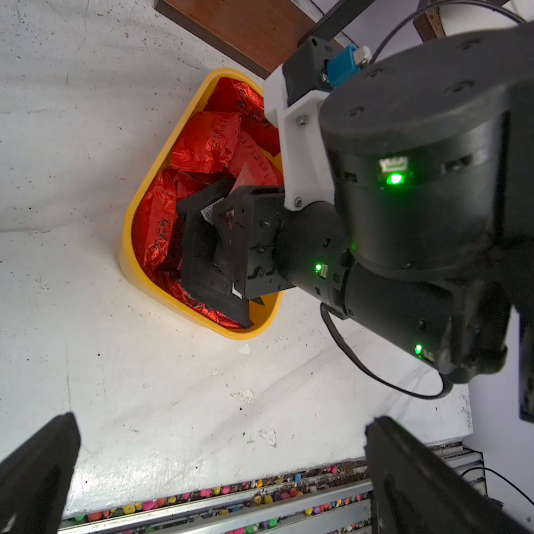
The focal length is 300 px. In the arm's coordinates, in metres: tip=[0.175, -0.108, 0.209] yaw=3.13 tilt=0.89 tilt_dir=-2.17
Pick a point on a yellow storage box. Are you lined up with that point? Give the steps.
Yellow storage box: pixel (130, 232)
Spot straight below the gripper: (93, 376)
Gap right in the image ≈ 0.002 m
Gap up in the image ≈ 0.101 m
Image right, in the arm's axes = (cos(yaw), sin(yaw)) = (cos(3.13), sin(3.13)) = (-1.000, 0.012)
Image up, in the arm's axes = (-sin(yaw), cos(yaw)) = (-0.012, -1.000)
Move = gap right * image right + gap up * image up = 0.002 * (-1.000, 0.012) + 0.101 * (-0.012, -1.000) = (-0.003, -0.101) m
New position = tip + move = (0.175, -0.108) + (-0.003, -0.101) = (0.172, -0.209) m
Length of the move = sqrt((-0.003)^2 + (-0.101)^2) = 0.101 m
Lined up (within 0.02 m)? 0.101 >= 0.02, so no
